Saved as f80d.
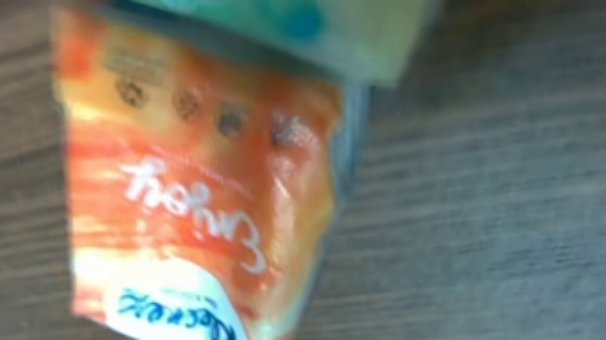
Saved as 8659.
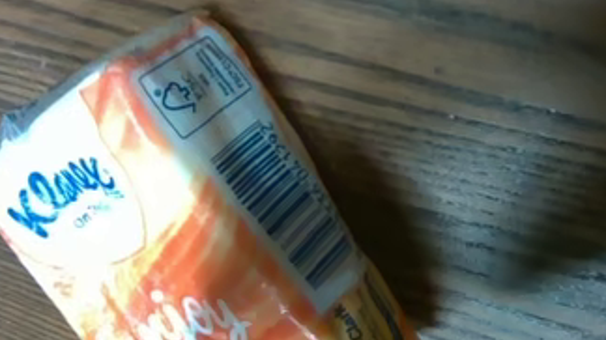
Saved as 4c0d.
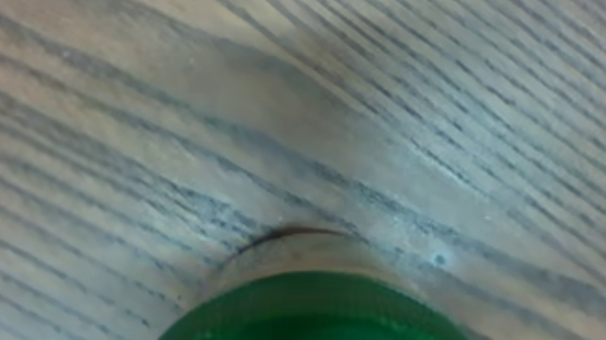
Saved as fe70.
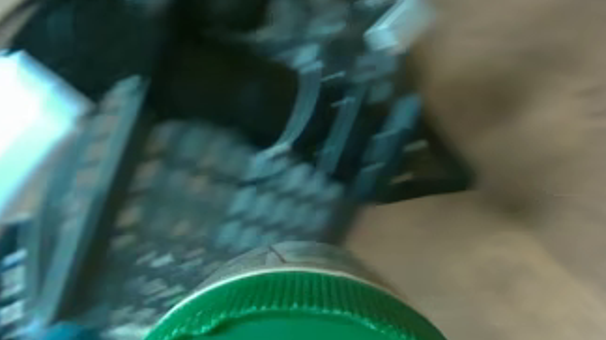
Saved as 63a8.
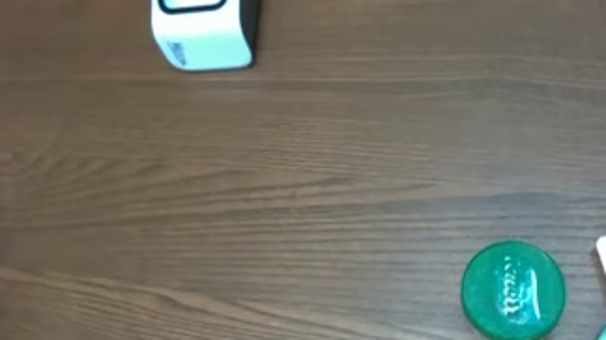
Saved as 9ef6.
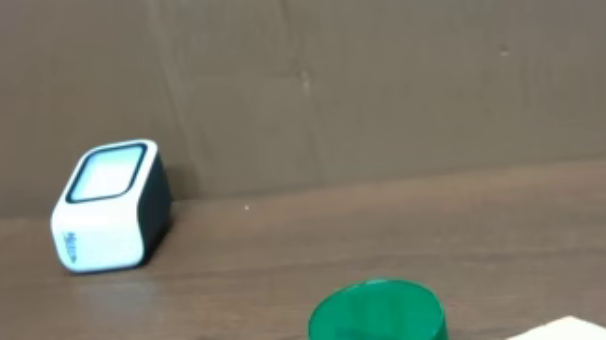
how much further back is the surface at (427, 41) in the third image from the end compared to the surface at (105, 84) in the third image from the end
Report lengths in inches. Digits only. 12.3
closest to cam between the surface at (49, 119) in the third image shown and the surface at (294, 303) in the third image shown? surface at (294, 303) in the third image shown
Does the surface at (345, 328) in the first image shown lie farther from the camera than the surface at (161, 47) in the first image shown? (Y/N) Y.
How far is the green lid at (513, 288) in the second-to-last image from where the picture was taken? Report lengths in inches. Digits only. 15.0
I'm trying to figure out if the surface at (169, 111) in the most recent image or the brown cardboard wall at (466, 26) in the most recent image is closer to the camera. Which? brown cardboard wall at (466, 26) in the most recent image
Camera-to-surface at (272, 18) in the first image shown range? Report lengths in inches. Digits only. 3.5
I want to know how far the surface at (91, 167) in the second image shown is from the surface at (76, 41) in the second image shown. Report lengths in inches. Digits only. 1.4
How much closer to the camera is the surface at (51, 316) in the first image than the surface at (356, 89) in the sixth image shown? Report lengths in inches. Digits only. 17.2
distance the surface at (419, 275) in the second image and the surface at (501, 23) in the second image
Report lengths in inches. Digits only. 1.9
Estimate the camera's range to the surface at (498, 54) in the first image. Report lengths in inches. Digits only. 4.5
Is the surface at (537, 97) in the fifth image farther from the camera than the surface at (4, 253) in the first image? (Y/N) Y.
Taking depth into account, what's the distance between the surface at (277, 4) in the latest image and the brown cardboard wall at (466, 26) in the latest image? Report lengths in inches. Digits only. 7.1
